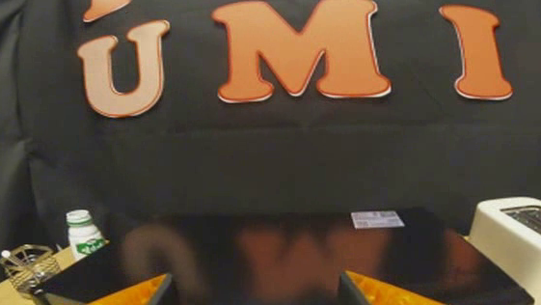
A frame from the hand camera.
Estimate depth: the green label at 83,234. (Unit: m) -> The depth is 0.382 m.
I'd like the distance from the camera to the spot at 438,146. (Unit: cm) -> It's roughly 64.9 cm from the lens.
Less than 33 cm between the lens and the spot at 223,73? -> Nope
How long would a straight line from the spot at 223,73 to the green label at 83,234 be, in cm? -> It's about 47.8 cm.
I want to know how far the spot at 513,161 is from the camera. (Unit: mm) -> Around 621 mm.
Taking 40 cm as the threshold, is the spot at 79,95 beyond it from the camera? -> Yep
